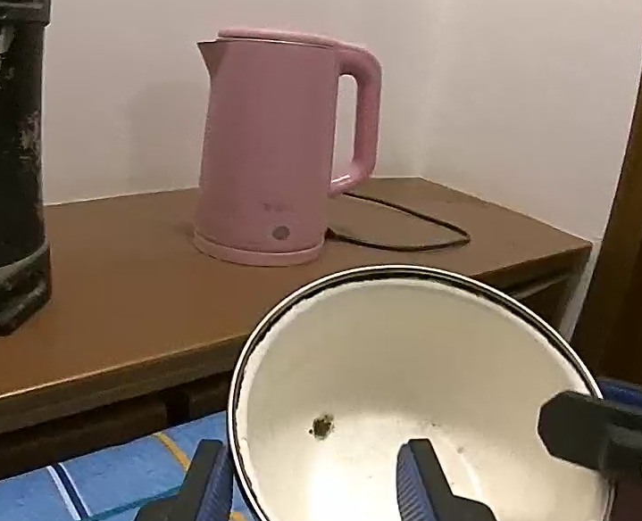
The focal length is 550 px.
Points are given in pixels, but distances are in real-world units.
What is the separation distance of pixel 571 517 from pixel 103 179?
715mm

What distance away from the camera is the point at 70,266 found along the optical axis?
499 millimetres

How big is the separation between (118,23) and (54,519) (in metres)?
0.608

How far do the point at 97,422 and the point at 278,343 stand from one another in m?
0.268

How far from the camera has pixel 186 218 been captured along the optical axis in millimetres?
673

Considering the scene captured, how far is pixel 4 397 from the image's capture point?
30.3cm

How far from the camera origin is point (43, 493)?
287 millimetres

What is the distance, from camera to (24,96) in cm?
35.3

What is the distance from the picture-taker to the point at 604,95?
0.776m

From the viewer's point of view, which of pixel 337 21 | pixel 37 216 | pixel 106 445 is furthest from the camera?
pixel 337 21

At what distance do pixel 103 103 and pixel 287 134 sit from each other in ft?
1.001

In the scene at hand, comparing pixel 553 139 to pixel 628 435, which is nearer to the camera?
pixel 628 435

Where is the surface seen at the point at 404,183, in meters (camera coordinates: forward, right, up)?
(1.040, 0.160, 0.149)

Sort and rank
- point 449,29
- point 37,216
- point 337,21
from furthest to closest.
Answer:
point 449,29
point 337,21
point 37,216

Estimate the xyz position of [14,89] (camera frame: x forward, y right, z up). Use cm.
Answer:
(34.0, -21.9, 12.9)

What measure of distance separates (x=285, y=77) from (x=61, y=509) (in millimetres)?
417

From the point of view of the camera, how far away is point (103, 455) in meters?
0.333

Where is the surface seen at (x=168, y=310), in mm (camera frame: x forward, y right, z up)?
(444, -127, -41)

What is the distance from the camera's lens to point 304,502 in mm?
152

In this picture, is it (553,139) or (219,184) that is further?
(553,139)

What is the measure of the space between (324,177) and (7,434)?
39.8 centimetres

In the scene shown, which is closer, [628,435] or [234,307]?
[628,435]

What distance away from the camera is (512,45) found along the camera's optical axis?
893 millimetres
